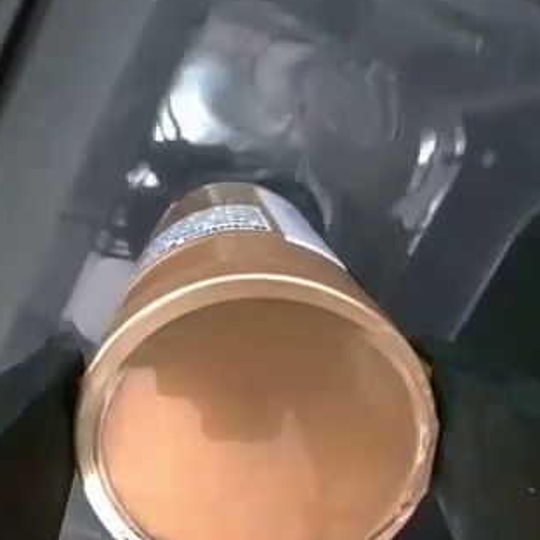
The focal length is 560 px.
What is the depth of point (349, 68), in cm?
23.9
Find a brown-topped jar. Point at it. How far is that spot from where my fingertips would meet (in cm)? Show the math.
Where the fingertips would meet: pixel (241, 362), depth: about 11.0 cm
Brown-topped jar: pixel (259, 426), depth: about 9.5 cm
Forward = object depth - fingertip depth = 9.5 - 11.0 = -1.5 cm
Right of the fingertips: about 0.2 cm
Down from the fingertips: about 0.8 cm
Straight-line distance = sqrt(forward^2 + right^2 + down^2) = sqrt((-1.5)^2 + 0.2^2 + 0.8^2) = 1.7 cm
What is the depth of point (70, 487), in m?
0.092
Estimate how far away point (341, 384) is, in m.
0.092
